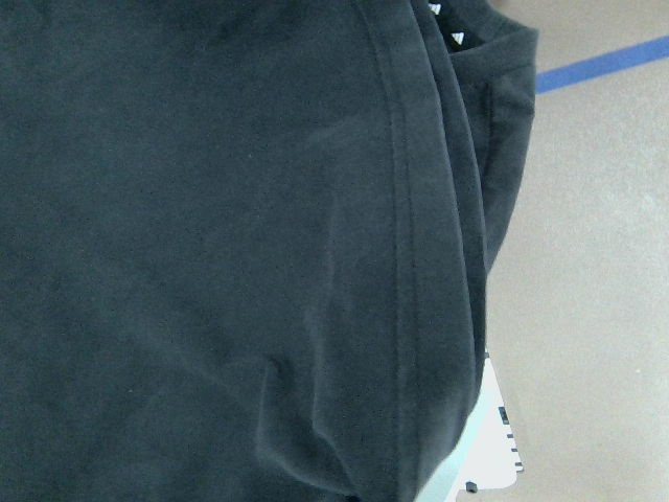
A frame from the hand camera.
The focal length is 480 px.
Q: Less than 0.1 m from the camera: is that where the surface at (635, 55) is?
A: no
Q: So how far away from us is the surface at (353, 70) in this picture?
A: about 0.203 m
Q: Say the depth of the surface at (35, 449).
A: about 0.238 m
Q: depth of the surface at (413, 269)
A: about 0.159 m
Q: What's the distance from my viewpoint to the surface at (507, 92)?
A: about 0.190 m
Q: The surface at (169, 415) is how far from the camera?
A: about 0.224 m
